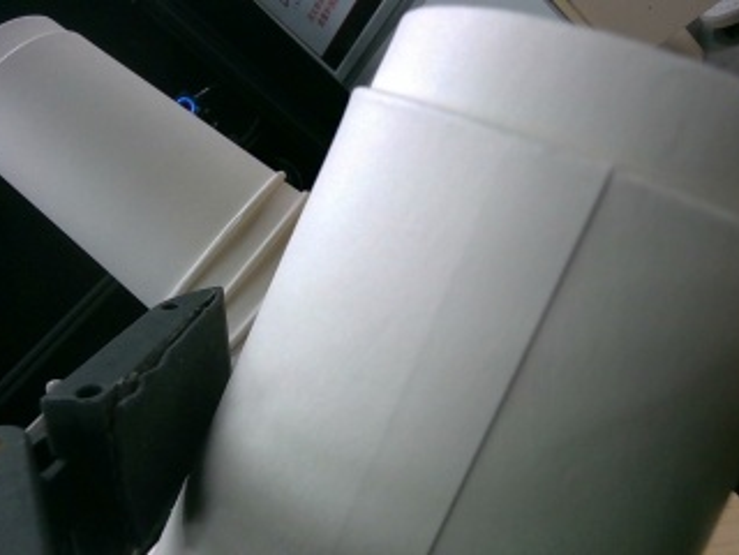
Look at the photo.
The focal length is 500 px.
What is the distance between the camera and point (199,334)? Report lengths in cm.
8.3 centimeters.
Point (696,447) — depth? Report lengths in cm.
5.9 centimeters.
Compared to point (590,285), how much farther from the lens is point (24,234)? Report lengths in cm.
118.2 centimeters.
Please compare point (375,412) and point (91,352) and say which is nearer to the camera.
Point (375,412).
